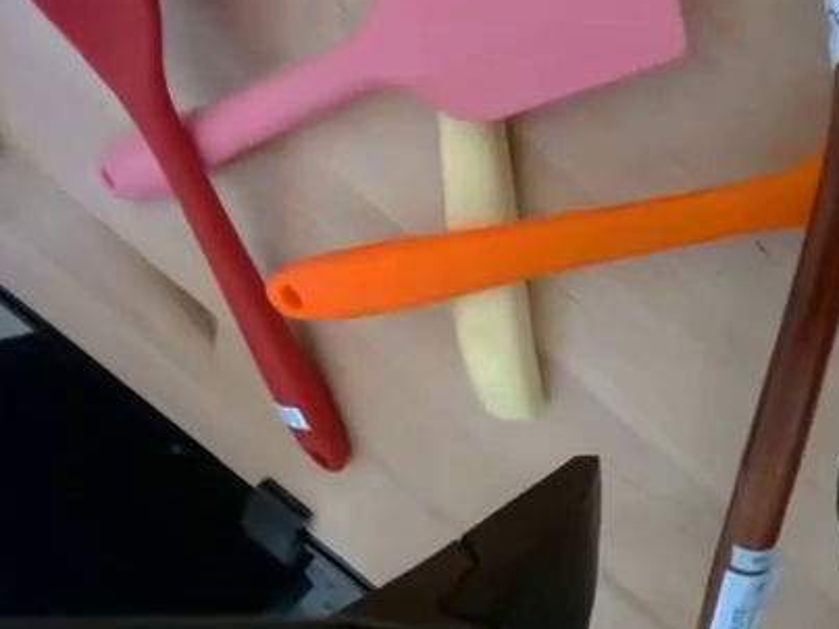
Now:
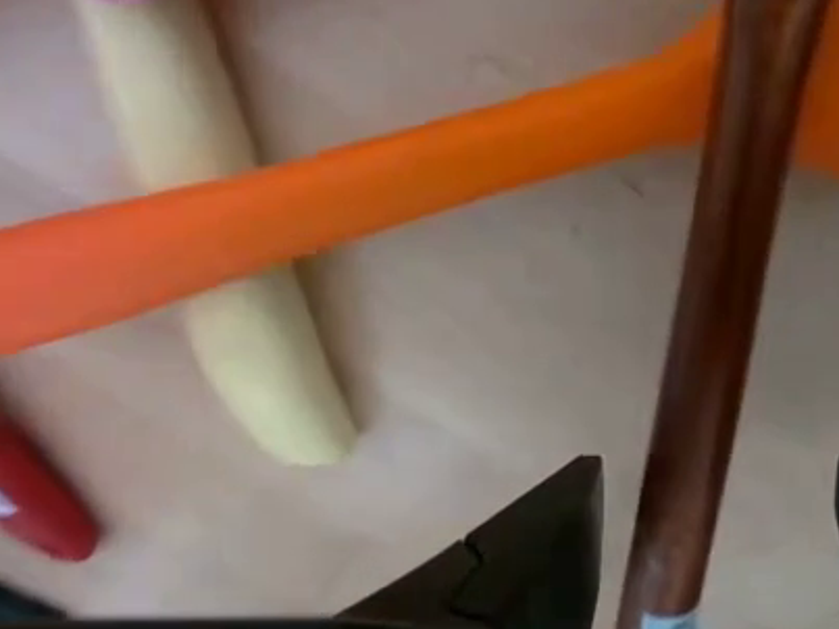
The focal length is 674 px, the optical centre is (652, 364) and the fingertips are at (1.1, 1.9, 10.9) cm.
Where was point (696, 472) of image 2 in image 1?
[782, 443]
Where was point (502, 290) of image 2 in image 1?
[663, 310]
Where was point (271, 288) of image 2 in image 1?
[510, 295]
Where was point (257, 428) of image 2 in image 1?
[483, 389]
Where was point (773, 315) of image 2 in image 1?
out of view
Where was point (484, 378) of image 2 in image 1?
[640, 370]
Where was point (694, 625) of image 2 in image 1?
[770, 561]
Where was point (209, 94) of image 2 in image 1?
[498, 172]
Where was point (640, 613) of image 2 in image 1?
[731, 544]
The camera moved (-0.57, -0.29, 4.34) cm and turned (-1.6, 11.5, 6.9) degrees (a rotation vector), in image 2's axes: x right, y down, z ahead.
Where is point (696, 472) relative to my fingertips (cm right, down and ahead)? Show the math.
In image 1: (782, 443)
Lens distortion: small
With the camera's turn undone = (782, 443) rotated by (1.6, -11.5, -6.9) degrees = (652, 415)
Parallax in y = 415 - 472 = -57 px
Pixels from centre = 415 - 364 = 51 px
Depth = (focal length * move down - pixels from centre * move ahead) / parallax = (674 * (-0.29) - 51 * 4.34) / (-57) = (-195.46 - 221.34) / (-57) = -416.8 / (-57) = 7.3 cm
Right of the camera = (x - centre x) * depth / focal length = (696 - 652) * 7.3 / 674 = 0.5 cm
Down from the camera = (y - centre y) * depth / focal length = (472 - 364) * 7.3 / 674 = 1.2 cm
Offset = (right, down, depth) - fingertips = (0.5, 1.2, 7.3) - (1.1, 1.9, 10.9) = (-0.6, -0.7, -3.6) cm
Between the fingers? no
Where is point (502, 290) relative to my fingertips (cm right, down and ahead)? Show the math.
In image 1: (663, 310)
Lens distortion: small
With the camera's turn undone = (663, 310) rotated by (1.6, -11.5, -6.9) degrees = (519, 297)
Parallax in x = 519 - 502 = 17 px
Pixels from centre = 519 - 652 = -133 px
Depth = (focal length * move right - pixels from centre * move ahead) / parallax = (674 * (-0.57) - (-133) * 4.34) / 17 = (-384.18 - (-577.22)) / 17 = 193.04 / 17 = 11.4 cm
Right of the camera = (x - centre x) * depth / focal length = (502 - 652) * 11.4 / 674 = -2.5 cm
Down from the camera = (y - centre y) * depth / focal length = (290 - 364) * 11.4 / 674 = -1.3 cm
Offset = (right, down, depth) - fingertips = (-2.5, -1.3, 11.4) - (1.1, 1.9, 10.9) = (-3.6, -3.2, 0.5) cm
Between the fingers? no
